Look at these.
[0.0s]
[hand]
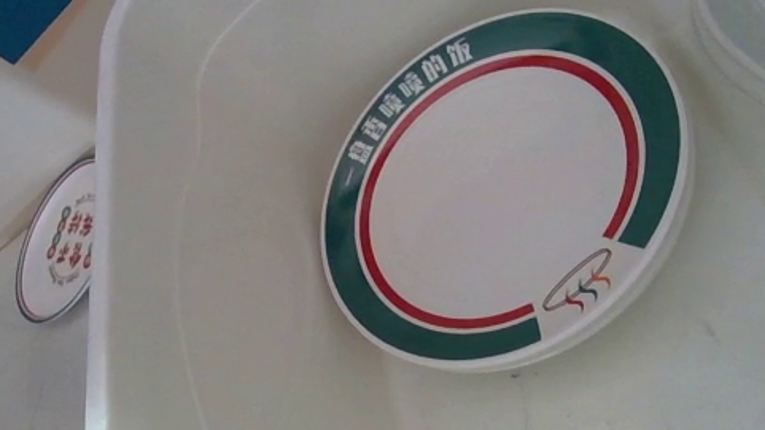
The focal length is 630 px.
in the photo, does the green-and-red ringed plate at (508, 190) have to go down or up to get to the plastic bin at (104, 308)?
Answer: Down.
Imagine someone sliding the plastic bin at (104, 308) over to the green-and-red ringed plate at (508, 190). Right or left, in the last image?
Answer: Right.
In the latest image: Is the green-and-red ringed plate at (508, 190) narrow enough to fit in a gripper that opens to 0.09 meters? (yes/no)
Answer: No.
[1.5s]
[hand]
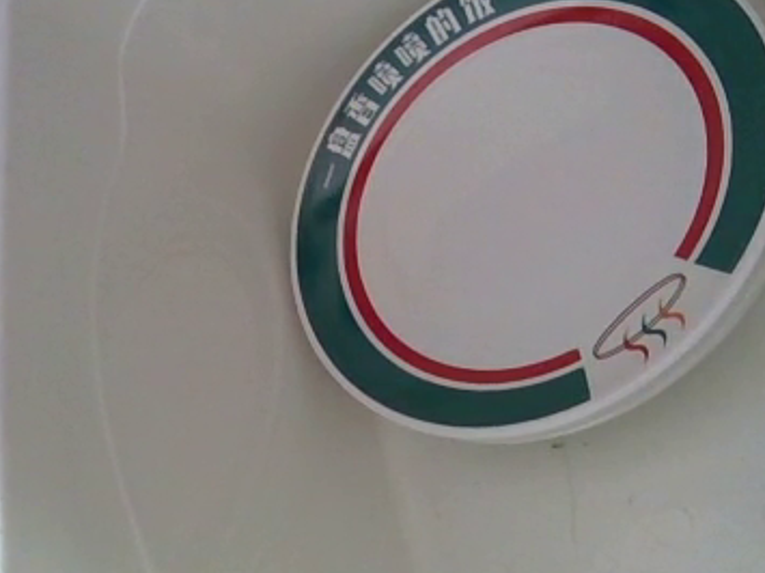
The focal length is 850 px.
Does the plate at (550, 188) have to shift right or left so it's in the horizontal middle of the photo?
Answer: Left.
